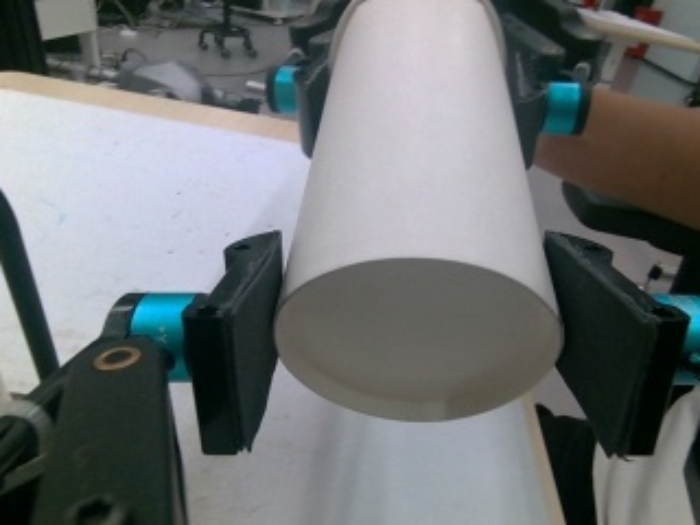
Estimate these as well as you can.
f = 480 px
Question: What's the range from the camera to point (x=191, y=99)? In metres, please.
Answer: It's roughly 1.803m from the lens.

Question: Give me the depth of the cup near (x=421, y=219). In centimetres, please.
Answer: Depth: 8.1cm.

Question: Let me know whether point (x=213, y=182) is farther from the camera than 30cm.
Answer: yes

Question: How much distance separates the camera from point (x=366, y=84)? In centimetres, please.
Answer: 11.7cm or so.

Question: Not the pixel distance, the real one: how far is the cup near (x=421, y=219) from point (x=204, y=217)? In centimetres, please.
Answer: It comes to 30.4cm.

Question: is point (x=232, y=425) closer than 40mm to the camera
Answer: no

